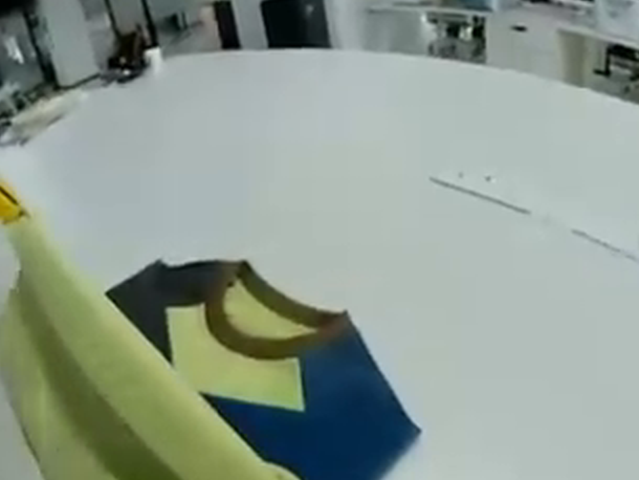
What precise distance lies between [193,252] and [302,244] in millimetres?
118

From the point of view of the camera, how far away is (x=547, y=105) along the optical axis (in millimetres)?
728

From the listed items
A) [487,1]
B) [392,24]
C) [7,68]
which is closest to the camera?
[487,1]

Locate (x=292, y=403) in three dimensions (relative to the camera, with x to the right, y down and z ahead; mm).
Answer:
(-18, 107, 278)

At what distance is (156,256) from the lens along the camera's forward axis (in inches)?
18.30

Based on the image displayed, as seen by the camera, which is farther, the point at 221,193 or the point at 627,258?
the point at 221,193

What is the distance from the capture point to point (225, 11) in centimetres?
336.4

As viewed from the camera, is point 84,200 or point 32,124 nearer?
point 84,200

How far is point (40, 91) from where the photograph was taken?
5.249 metres

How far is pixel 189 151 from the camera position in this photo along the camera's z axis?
0.713 meters

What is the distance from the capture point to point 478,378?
0.283 metres

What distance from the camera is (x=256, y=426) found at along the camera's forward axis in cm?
26.7

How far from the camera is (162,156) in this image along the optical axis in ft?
2.363

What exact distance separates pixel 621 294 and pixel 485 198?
19.2 centimetres

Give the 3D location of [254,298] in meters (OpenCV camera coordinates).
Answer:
(-0.055, 0.049, 0.372)

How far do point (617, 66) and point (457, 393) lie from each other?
16.414 ft

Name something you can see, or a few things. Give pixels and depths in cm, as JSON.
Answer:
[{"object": "thin strip", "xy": [491, 198], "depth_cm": 47.4}]

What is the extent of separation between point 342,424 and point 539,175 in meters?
0.414
